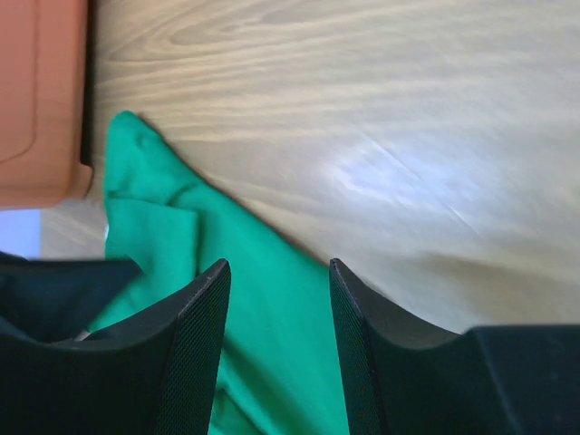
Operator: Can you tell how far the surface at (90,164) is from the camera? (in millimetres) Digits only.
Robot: 432
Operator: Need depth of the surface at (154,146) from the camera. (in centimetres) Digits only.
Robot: 31
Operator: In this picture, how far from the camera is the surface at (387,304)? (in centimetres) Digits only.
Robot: 9
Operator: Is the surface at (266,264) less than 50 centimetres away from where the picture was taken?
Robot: yep
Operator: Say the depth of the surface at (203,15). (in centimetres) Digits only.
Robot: 28
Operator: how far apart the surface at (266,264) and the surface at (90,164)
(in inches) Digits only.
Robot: 12
